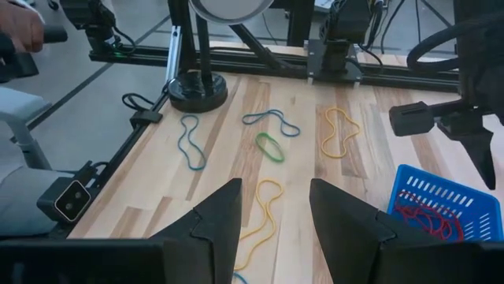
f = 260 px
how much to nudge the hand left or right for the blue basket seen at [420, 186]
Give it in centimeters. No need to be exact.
right: 22 centimeters
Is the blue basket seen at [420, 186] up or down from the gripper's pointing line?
down
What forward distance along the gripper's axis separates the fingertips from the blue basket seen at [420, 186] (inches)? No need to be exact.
8 inches
